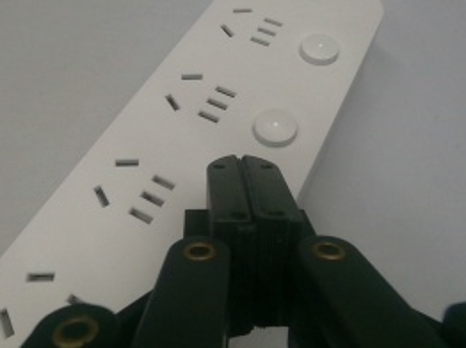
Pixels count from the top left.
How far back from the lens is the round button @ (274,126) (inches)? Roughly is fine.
The distance from the camera to the round button @ (274,126) is 5 inches.
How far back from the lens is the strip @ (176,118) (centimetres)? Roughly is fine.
The strip @ (176,118) is at a depth of 14 centimetres.
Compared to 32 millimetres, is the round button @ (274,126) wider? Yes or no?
No.
